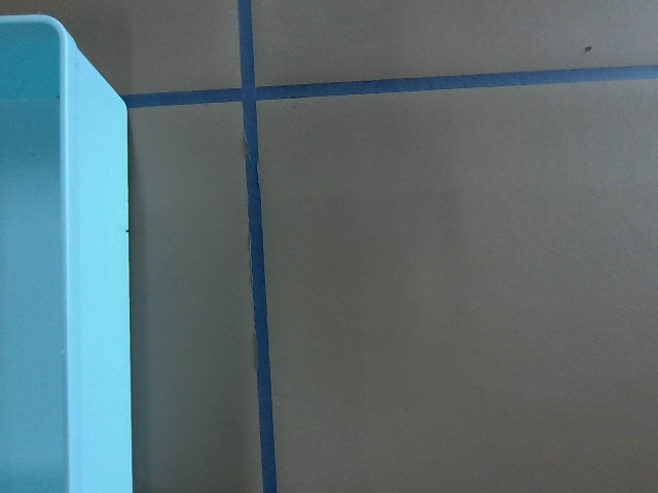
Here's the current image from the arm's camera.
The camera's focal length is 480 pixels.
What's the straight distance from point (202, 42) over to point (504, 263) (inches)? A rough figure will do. About 11 inches, straight-line.
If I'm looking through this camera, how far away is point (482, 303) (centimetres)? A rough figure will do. Depth: 36 centimetres.
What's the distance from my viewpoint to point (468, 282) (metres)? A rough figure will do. It's about 0.36 metres away.
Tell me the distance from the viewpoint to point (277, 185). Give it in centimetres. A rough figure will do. Roughly 36 centimetres.
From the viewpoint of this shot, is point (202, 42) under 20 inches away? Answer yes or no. yes
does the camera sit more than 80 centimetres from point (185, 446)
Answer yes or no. no
